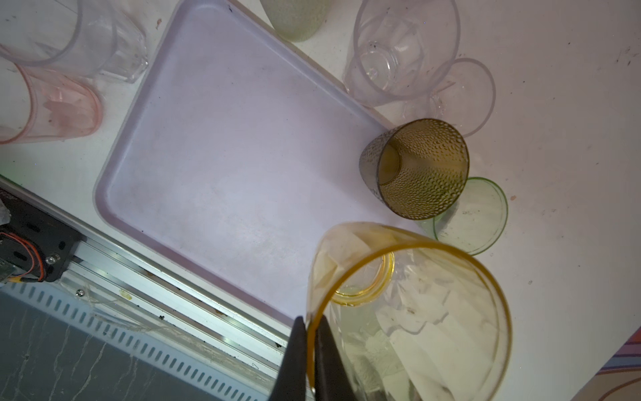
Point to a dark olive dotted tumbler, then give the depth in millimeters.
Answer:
(416, 169), 247 millimeters

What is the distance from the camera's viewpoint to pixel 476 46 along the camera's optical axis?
260 mm

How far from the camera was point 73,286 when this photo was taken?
0.947 ft

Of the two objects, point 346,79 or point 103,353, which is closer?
point 346,79

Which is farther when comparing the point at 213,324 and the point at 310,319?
the point at 213,324

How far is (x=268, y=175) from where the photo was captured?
274 millimetres

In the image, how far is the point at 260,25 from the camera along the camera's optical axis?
0.780ft

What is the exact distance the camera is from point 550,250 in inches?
12.43

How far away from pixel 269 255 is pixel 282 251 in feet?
0.056

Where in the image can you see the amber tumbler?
[416, 312]

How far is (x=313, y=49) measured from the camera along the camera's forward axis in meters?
0.252

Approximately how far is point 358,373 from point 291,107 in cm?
23.8

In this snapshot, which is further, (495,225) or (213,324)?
(213,324)

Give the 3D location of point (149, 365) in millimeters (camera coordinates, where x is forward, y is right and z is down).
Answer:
(316, -221, 218)

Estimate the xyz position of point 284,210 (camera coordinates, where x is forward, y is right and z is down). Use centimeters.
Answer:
(28.4, -2.9, 1.3)

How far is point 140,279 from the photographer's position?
0.965 ft

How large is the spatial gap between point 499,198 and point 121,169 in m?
0.405

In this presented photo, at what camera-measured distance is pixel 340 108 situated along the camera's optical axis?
26.4 cm

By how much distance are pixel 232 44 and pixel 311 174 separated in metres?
0.158
